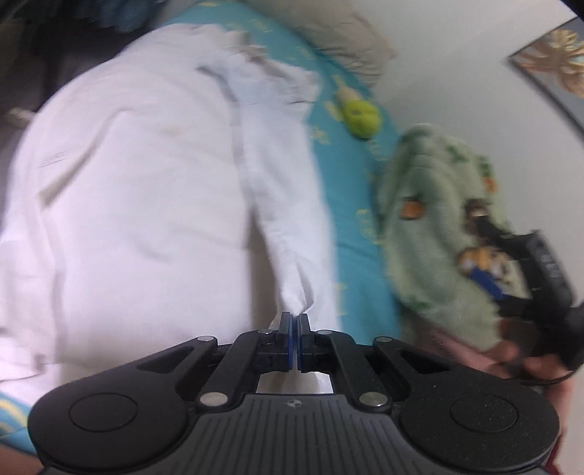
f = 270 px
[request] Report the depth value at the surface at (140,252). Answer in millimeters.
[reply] The surface at (140,252) sits about 191 millimeters away.
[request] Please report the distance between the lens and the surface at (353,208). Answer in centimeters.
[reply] About 45.3 centimeters.
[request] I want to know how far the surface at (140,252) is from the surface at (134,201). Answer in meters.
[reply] Around 0.049 meters.
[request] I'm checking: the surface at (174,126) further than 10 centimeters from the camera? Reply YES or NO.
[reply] YES
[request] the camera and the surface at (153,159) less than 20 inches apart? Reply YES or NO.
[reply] YES
